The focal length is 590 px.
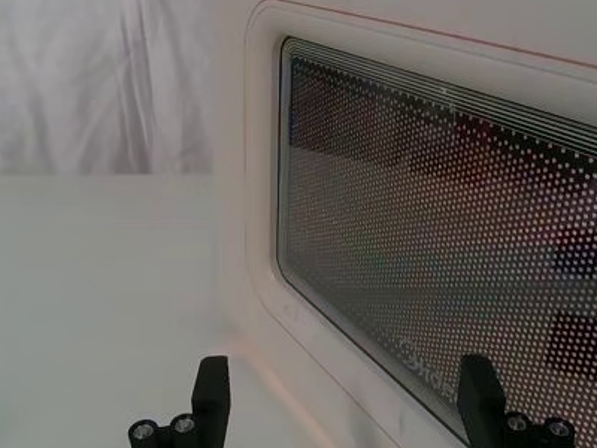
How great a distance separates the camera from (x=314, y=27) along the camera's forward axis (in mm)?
233

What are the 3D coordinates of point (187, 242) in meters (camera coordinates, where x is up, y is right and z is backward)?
(-0.015, -0.095, -0.512)

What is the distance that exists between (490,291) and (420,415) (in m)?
0.07

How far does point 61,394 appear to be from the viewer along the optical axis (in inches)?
13.93

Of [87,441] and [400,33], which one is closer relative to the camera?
[400,33]

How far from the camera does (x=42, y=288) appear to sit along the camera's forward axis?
449 mm

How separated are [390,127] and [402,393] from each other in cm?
11.0

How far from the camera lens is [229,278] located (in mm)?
369

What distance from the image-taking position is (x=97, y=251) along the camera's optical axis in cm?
49.9

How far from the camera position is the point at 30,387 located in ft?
1.18

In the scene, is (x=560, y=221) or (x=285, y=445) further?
(x=285, y=445)

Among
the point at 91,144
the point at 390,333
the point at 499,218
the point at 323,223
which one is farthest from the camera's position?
the point at 91,144

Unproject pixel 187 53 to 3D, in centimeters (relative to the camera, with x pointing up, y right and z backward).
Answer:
(19.2, -12.5, -65.3)

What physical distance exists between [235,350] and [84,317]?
114 mm

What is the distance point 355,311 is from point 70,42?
0.52 metres

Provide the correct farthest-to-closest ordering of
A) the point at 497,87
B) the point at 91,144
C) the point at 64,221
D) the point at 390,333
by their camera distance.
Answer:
the point at 91,144 > the point at 64,221 > the point at 390,333 > the point at 497,87

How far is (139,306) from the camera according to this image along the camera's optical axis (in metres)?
0.43

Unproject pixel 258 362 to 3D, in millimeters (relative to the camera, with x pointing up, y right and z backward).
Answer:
(-84, -24, -371)

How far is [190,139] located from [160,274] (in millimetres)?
270

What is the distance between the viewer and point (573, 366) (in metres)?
0.18

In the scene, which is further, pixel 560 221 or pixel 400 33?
pixel 400 33

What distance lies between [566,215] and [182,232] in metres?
0.40

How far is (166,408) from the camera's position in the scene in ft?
1.13
